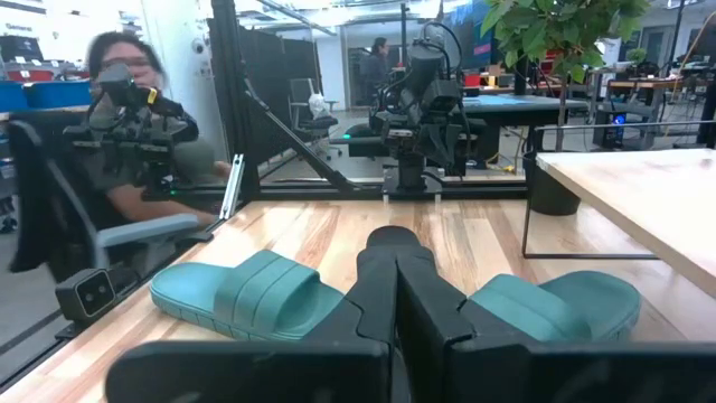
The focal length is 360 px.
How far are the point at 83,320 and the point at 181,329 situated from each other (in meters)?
0.119

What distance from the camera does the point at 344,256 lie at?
21.64 inches

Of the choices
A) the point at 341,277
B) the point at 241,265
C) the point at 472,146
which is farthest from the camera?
the point at 472,146

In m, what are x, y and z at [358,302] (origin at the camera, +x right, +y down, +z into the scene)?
(0.000, 0.020, 0.072)

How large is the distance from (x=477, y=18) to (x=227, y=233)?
0.963 m

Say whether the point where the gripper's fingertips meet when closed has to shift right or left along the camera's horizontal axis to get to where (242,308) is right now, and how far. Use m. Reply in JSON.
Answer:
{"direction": "left", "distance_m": 0.127}

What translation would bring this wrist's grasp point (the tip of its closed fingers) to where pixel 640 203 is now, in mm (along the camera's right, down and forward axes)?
(218, -19, 183)

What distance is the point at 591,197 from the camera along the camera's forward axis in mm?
315

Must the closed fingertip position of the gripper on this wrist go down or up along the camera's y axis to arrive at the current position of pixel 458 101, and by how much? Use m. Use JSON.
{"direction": "up", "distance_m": 0.186}

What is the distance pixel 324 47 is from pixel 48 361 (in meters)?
4.575

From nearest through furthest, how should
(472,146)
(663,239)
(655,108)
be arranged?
(663,239) < (472,146) < (655,108)

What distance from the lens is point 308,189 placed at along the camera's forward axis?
82.1 centimetres

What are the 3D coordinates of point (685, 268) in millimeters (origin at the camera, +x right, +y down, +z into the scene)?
(186, 37, 205)

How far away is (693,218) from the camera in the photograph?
25.8 cm

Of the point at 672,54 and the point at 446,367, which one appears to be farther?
the point at 672,54

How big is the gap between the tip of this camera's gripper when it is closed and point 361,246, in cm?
46.9

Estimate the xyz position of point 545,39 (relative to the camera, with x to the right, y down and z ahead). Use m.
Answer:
(0.282, -0.248, 0.545)

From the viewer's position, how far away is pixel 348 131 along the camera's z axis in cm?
118.8

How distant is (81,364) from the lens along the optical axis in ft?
1.167

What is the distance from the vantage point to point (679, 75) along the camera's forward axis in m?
4.124

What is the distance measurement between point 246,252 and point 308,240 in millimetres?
100

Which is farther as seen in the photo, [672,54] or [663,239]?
[672,54]

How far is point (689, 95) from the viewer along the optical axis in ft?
13.425

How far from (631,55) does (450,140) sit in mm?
5119

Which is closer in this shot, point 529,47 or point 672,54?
point 529,47

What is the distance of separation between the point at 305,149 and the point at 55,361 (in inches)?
20.97

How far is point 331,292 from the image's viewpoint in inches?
16.40
